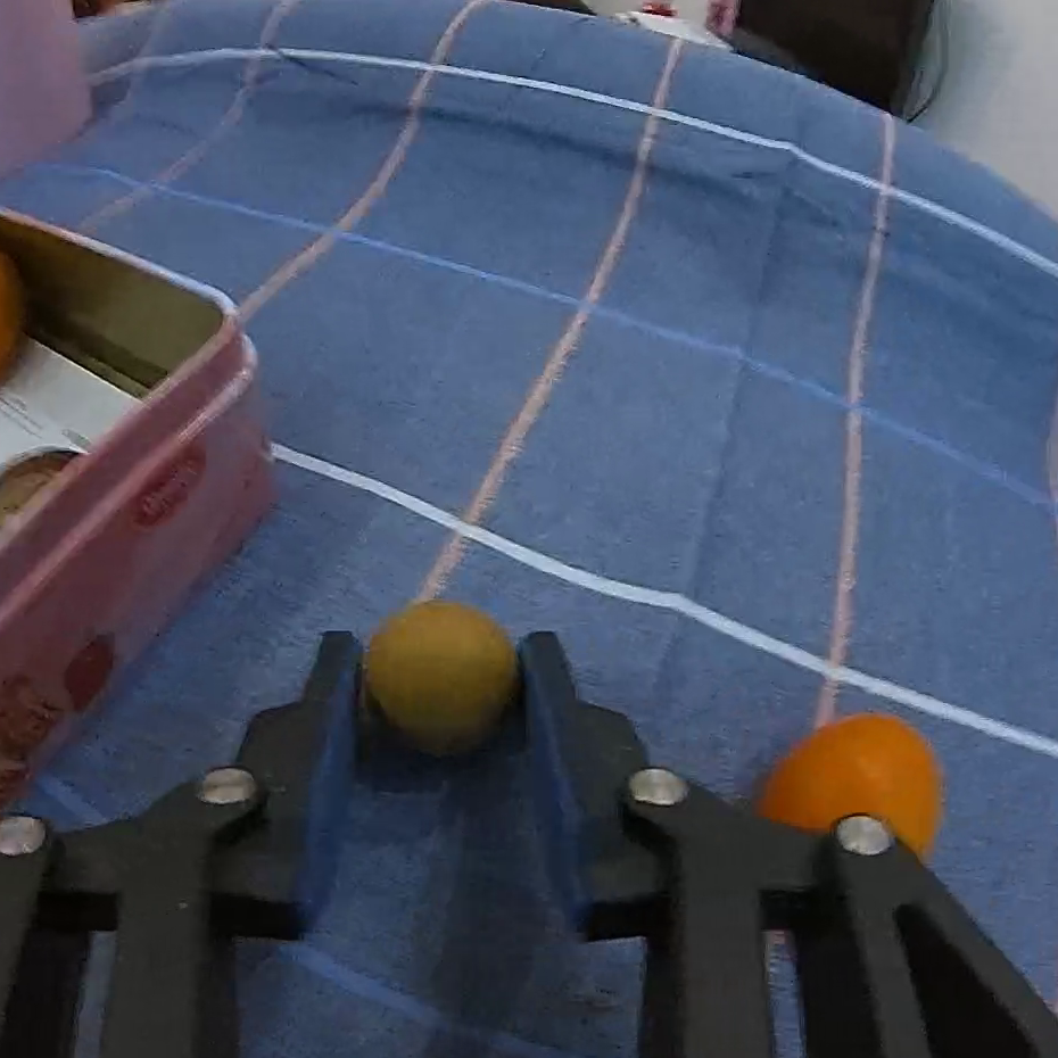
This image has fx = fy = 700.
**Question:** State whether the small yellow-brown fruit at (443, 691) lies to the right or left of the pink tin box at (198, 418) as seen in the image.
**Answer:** right

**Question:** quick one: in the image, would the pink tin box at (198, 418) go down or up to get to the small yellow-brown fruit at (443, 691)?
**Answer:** down

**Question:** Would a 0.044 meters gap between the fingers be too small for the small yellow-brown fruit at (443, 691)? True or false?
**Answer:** false

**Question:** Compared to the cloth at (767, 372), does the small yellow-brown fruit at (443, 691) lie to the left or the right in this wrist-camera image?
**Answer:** left

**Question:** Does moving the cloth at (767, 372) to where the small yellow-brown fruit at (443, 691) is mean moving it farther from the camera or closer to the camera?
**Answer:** closer

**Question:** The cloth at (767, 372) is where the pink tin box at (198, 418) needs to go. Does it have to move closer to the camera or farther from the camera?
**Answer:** farther

